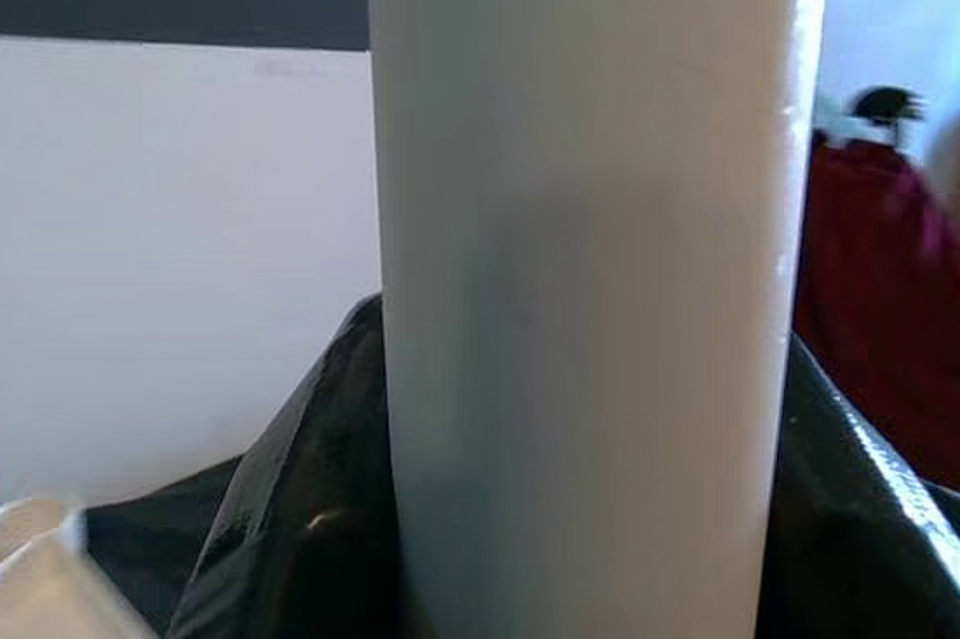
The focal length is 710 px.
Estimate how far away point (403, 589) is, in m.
0.063
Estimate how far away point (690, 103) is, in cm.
5.4
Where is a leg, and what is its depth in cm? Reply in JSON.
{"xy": [591, 258], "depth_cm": 5.4}
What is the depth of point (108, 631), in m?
0.451
